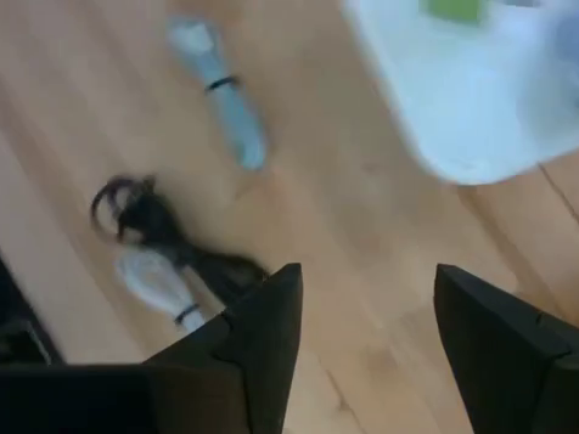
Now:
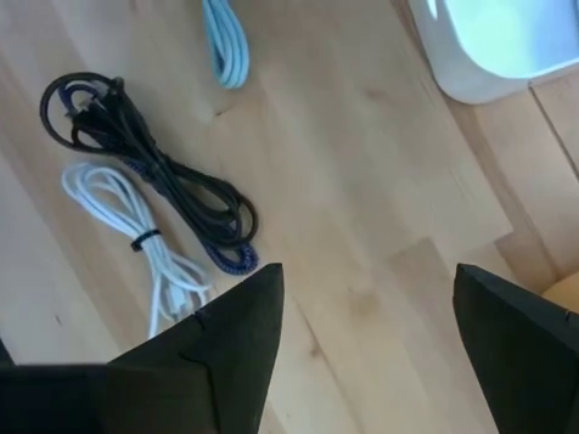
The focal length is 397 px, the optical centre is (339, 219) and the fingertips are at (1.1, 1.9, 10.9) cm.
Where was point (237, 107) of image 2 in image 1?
[254, 188]
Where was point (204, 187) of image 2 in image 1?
[229, 267]
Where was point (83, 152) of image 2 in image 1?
[132, 247]
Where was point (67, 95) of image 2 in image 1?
[113, 198]
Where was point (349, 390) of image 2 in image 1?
out of view
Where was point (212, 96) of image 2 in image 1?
[231, 181]
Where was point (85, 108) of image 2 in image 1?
[127, 207]
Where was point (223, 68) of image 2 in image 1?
[242, 155]
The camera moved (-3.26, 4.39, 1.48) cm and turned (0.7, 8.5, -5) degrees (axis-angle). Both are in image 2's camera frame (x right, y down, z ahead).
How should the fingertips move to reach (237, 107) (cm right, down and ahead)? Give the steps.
Match in image 1: (254, 188)
Lens distortion: small
With the camera's turn undone = (254, 188) rotated by (-0.7, -8.5, 5) degrees = (193, 181)
Shift in y = 181 - 107 = 74 px
Pixels from centre = 181 - 219 = -38 px
Depth = (focal length * move down - pixels from centre * move ahead) / shift = (397 * 4.39 - (-38) * 1.48) / 74 = (1742.83 - (-56.24)) / 74 = 1799.07 / 74 = 24.3 cm
Right of the camera = (x - centre x) * depth / focal length = (237 - 339) * 24.3 / 397 = -6.2 cm
Down from the camera = (y - centre y) * depth / focal length = (107 - 219) * 24.3 / 397 = -6.9 cm
From the fingertips = (right, down, depth) - fingertips = (-6.2, -6.9, 24.3) - (1.1, 1.9, 10.9) = (-7.3, -8.8, 13.4) cm
Between the fingers? no
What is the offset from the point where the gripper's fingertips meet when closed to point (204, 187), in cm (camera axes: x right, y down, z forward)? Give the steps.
Match in image 1: (229, 267)
Lens distortion: small
With the camera's turn undone = (229, 267) rotated by (-0.7, -8.5, 5) degrees = (158, 262)
Shift in y = 262 - 187 = 75 px
Pixels from centre = 262 - 219 = 43 px
Depth = (focal length * move down - pixels from centre * move ahead) / shift = (397 * 4.39 - 43 * 1.48) / 75 = (1742.83 - 63.64) / 75 = 1679.19 / 75 = 22.4 cm
Right of the camera = (x - centre x) * depth / focal length = (204 - 339) * 22.4 / 397 = -7.6 cm
Down from the camera = (y - centre y) * depth / focal length = (187 - 219) * 22.4 / 397 = -1.8 cm
From the fingertips = (right, down, depth) - fingertips = (-7.6, -1.8, 22.4) - (1.1, 1.9, 10.9) = (-8.7, -3.7, 11.5) cm
Between the fingers? no
